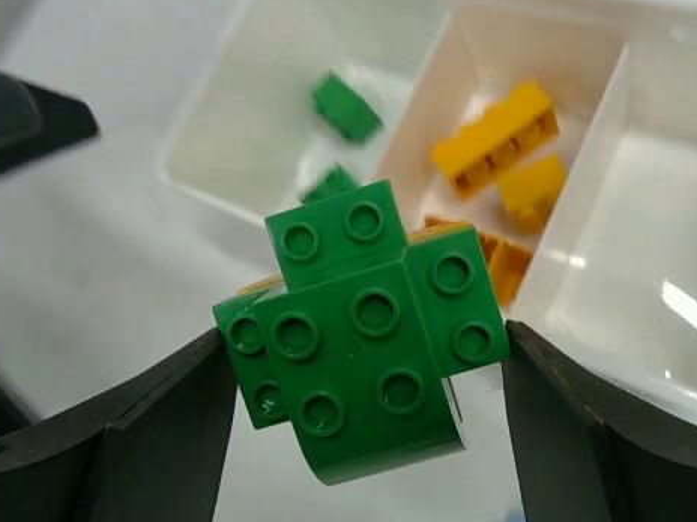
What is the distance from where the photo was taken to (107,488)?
0.266ft

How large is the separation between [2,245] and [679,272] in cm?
48.1

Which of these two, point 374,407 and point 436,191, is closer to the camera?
point 374,407

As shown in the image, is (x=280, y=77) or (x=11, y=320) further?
(x=11, y=320)

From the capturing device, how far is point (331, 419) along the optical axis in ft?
0.396

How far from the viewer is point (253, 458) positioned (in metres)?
0.341

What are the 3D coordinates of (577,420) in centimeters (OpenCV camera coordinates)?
(3.4, 2.4, 8.5)

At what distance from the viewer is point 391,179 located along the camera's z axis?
0.289 meters

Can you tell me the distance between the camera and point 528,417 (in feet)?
0.380

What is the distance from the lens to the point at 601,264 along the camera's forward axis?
0.283 m

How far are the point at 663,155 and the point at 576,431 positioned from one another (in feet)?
0.806

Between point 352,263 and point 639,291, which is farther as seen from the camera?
point 639,291

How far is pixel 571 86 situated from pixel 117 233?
31.9 centimetres

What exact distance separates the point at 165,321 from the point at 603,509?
353mm

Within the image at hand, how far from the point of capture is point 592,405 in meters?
0.089

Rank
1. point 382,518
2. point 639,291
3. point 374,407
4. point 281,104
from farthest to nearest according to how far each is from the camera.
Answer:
point 281,104, point 382,518, point 639,291, point 374,407

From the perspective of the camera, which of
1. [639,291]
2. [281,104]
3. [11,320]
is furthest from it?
[11,320]

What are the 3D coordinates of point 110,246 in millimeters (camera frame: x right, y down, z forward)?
(-169, -10, 435)

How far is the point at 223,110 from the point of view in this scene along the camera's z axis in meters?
0.320

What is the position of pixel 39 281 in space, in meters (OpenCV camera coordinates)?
(-0.229, 0.015, 0.456)

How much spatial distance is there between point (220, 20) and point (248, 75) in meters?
0.155

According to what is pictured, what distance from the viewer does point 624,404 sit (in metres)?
0.090
